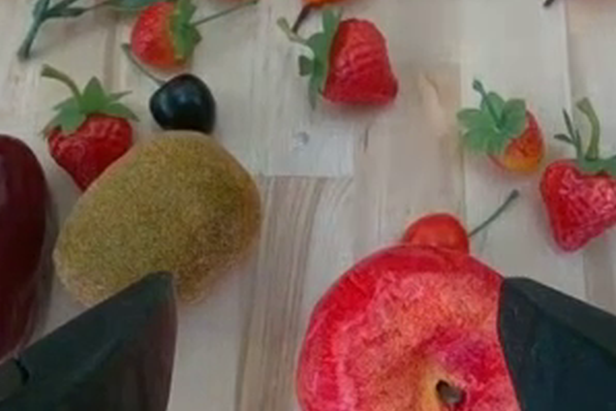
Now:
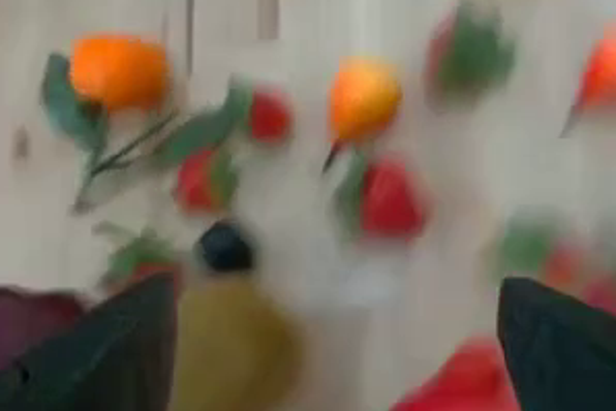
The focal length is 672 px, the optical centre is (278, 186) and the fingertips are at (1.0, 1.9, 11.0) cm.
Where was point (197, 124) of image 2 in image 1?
out of view
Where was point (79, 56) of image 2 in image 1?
out of view
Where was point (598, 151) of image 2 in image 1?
[577, 31]
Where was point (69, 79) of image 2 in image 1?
out of view
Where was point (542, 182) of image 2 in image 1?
[517, 60]
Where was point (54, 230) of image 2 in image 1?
out of view
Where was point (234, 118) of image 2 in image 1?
out of view
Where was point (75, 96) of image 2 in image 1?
out of view
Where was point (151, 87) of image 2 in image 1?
out of view
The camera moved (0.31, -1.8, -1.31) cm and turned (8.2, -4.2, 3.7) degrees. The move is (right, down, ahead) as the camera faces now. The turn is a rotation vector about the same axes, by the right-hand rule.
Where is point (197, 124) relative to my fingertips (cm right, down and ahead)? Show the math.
In image 1: out of view, so can't triangulate
Depth by eye ≈ 30.6 cm
Right of the camera = (x - centre x) · depth / focal length = (197 - 278) · 30.6 / 672 = -3.7 cm
Down from the camera = (y - centre y) · depth / focal length = (124 - 186) · 30.6 / 672 = -2.8 cm
From the fingertips = (right, down, depth) - fingertips = (-3.7, -2.8, 30.6) - (1.0, 1.9, 11.0) = (-4.7, -4.7, 19.6) cm
Would the fingertips close on that exact spot? no
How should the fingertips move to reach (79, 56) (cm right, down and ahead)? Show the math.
In image 1: out of view, so can't triangulate
Depth by eye ≈ 29.2 cm
Right of the camera = (x - centre x) · depth / focal length = (79 - 278) · 29.2 / 672 = -8.6 cm
Down from the camera = (y - centre y) · depth / focal length = (56 - 186) · 29.2 / 672 = -5.6 cm
From the fingertips = (right, down, depth) - fingertips = (-8.6, -5.6, 29.2) - (1.0, 1.9, 11.0) = (-9.6, -7.5, 18.2) cm
Would the fingertips close on that exact spot? no
